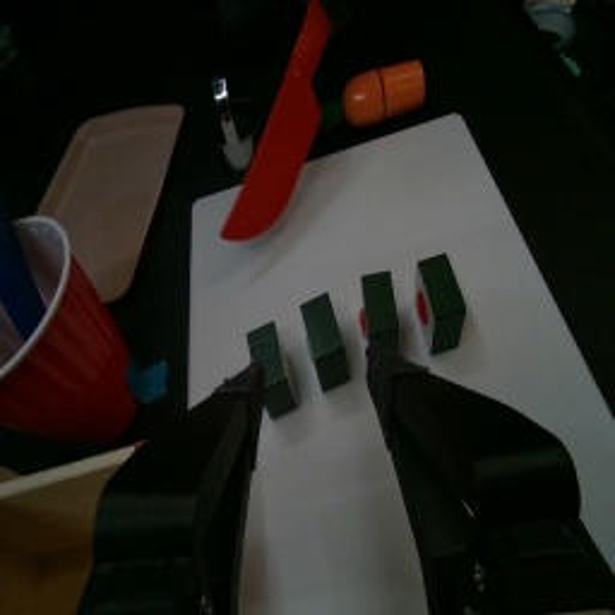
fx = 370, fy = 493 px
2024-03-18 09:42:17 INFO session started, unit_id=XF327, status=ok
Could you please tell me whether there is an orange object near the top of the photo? Yes, there is an orange object near the top of the photo.
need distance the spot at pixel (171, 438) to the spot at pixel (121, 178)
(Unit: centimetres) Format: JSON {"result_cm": 36.3}
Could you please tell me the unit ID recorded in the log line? XF327
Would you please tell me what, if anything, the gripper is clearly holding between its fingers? Nothing is clearly held
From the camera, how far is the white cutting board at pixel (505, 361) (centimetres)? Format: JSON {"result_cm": 22.8}
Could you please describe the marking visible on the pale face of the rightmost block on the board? It has a red, roundish spot on its pale face.
